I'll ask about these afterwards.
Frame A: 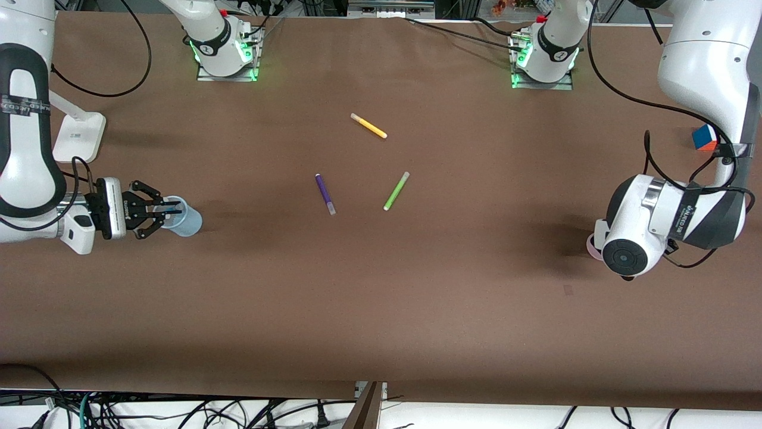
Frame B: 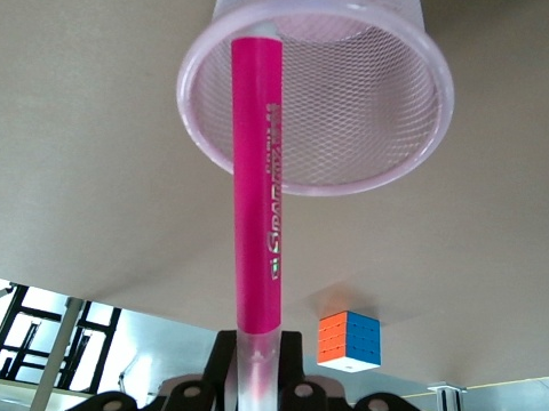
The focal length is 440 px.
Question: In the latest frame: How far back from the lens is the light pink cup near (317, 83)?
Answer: 8.2 inches

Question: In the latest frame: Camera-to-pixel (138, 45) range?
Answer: 9.5 inches

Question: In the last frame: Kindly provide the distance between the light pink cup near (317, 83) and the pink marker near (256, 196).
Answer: 4.0 inches

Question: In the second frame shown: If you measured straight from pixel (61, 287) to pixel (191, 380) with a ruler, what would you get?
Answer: 21.3 inches

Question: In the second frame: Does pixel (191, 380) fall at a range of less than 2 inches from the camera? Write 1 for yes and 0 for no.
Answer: 0

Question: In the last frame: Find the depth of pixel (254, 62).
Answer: 4.6 inches

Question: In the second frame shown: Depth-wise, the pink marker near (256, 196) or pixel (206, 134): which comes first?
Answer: the pink marker near (256, 196)

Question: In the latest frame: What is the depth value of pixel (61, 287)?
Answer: 23.4 inches

